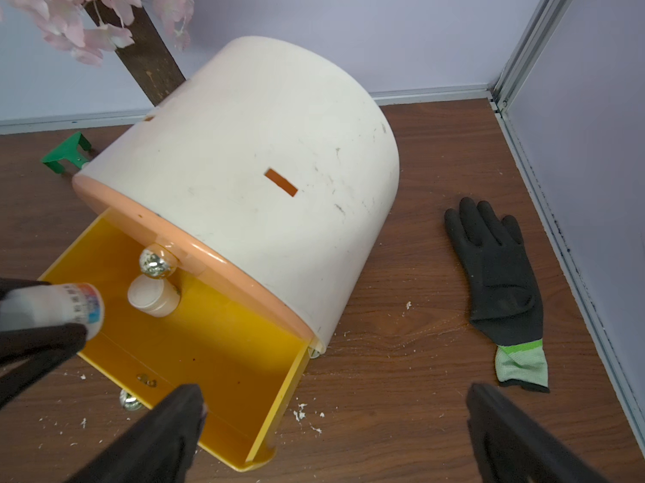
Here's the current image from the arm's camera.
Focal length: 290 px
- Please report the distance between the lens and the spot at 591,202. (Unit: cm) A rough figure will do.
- 41 centimetres.
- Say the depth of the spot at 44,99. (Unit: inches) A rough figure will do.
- 21 inches.
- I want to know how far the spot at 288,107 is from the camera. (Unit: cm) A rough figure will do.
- 21 centimetres.
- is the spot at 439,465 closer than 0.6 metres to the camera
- Yes.
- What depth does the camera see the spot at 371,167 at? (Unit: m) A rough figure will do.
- 0.23 metres.
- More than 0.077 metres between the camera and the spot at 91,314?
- Yes.
